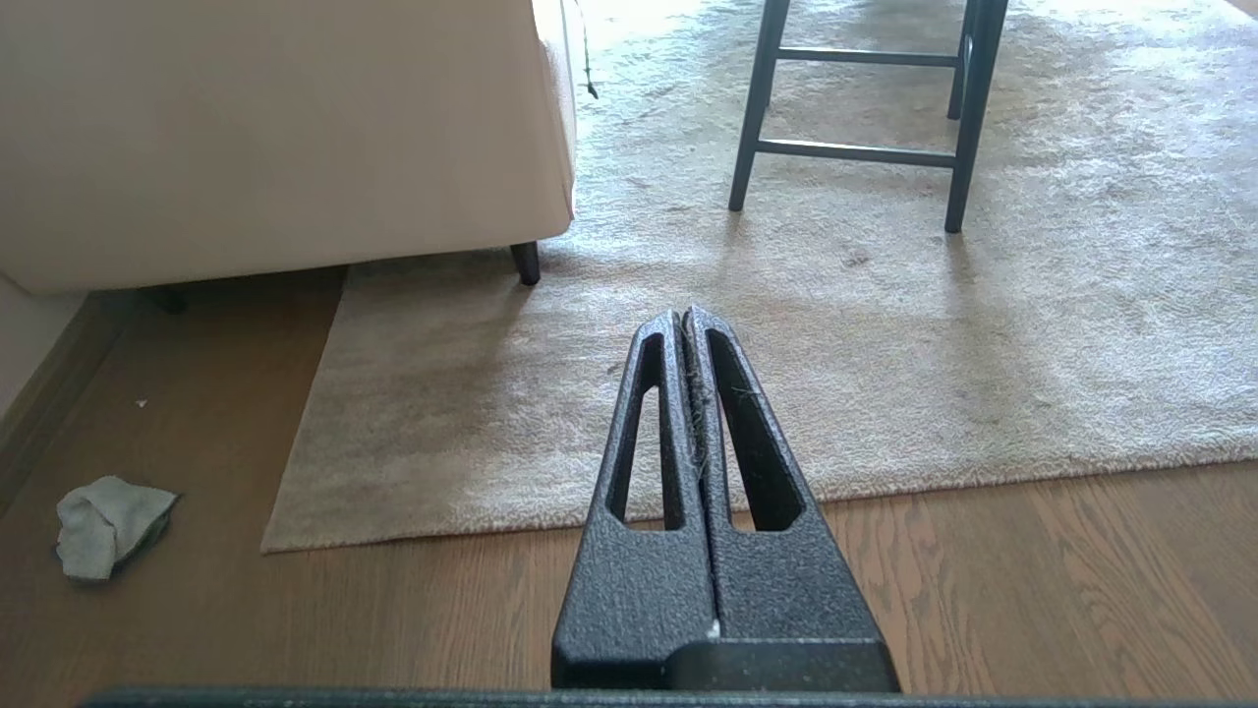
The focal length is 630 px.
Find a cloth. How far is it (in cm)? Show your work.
Pixel: (111, 509)
Edge pixels: (78, 487), (135, 550)
Size in the image = sqrt((135 - 78)^2 + (550 - 487)^2) = 85 px
Actual size: about 11.1 cm
Distance = focal length * actual size / size in the image = 630 * 11.1 / 85 = 82.3 cm
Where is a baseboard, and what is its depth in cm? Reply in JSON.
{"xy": [41, 406], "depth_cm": 95.0}
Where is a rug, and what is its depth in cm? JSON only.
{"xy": [1024, 350], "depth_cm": 89.4}
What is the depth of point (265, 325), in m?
1.067
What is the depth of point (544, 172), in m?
0.840
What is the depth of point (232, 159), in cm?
79.2
